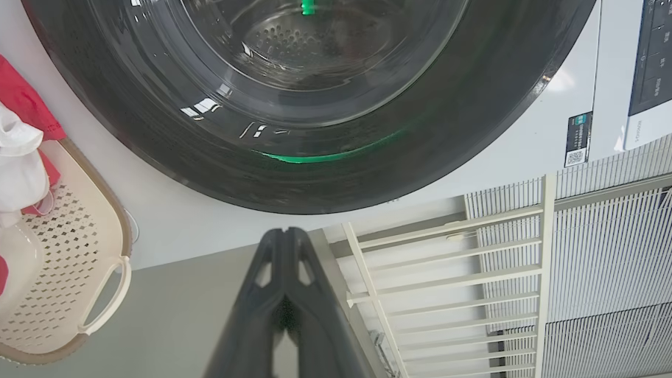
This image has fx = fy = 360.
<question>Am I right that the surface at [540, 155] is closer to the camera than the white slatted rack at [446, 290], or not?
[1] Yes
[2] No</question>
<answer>1</answer>
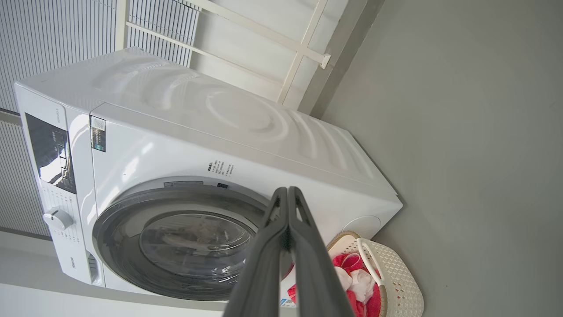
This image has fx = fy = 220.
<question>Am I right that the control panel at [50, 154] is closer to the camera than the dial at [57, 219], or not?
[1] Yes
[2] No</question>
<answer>1</answer>
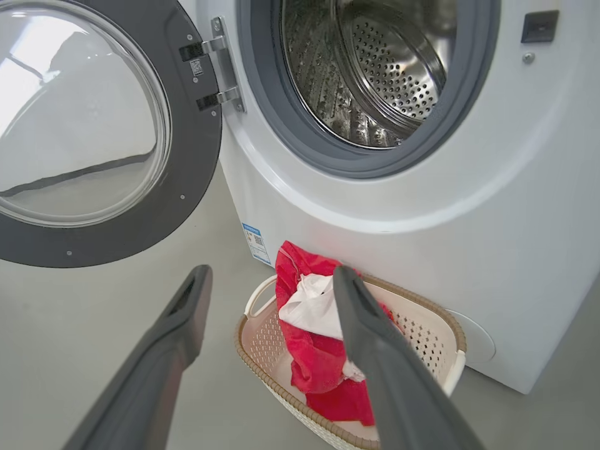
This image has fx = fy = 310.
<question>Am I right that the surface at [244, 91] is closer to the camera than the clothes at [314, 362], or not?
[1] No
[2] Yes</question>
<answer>1</answer>
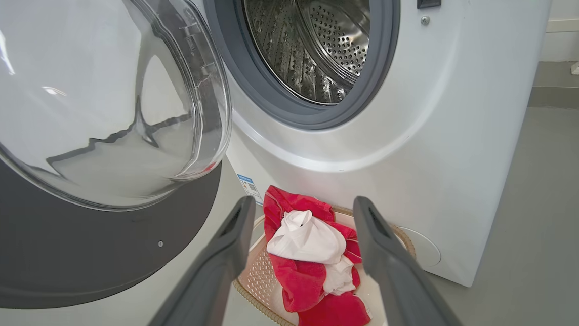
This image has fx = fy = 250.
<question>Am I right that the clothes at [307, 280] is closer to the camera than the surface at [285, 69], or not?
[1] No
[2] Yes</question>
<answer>2</answer>
